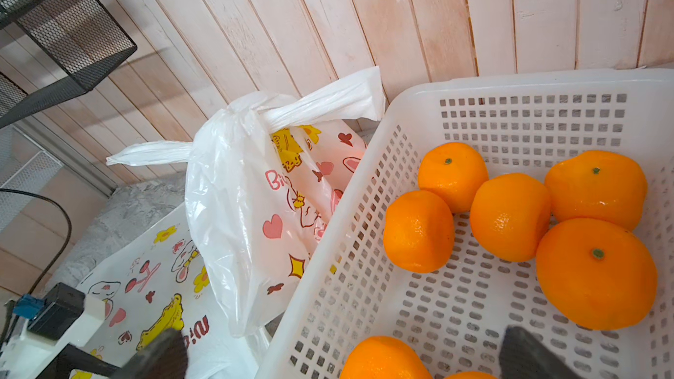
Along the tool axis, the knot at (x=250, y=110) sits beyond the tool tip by 0.267 metres.
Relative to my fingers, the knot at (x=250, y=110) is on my left.
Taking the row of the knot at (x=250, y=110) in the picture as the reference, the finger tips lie below it.
